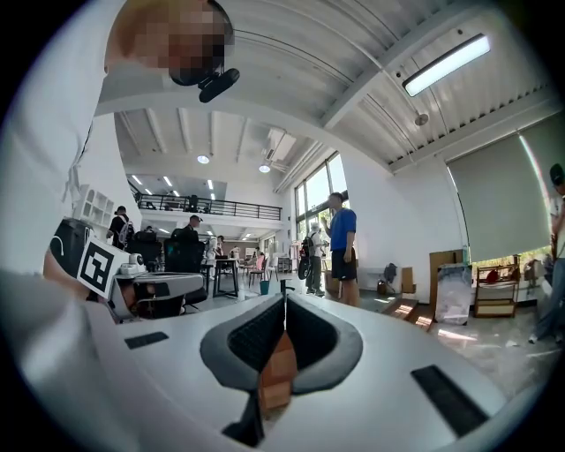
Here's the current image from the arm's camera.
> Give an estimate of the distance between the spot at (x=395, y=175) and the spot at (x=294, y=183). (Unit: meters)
5.201m
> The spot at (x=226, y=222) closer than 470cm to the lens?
No
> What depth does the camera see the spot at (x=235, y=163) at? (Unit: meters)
7.295m
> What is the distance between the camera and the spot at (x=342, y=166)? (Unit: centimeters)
391.7cm
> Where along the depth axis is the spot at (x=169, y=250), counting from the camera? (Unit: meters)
1.411m
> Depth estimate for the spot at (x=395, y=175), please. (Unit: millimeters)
2417mm
